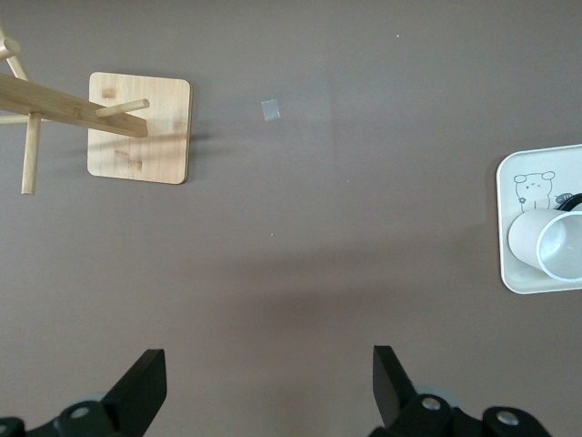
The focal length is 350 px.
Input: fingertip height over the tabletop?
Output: About 400 millimeters.
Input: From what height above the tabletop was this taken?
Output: About 554 millimeters.
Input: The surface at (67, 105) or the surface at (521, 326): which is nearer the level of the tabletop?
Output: The surface at (521, 326).
